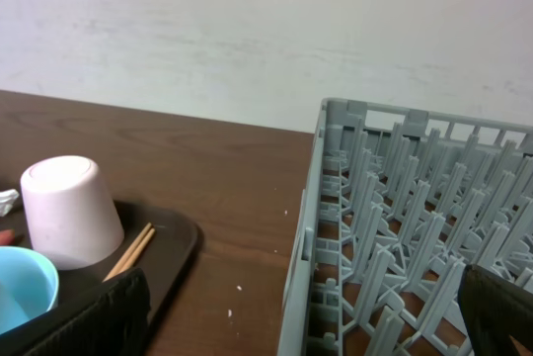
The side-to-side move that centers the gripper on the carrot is 270 mm to the left.
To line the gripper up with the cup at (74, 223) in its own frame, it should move 189 mm to the left and 77 mm down.
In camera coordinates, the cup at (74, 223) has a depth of 269 mm.
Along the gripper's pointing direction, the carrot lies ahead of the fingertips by 166 mm.
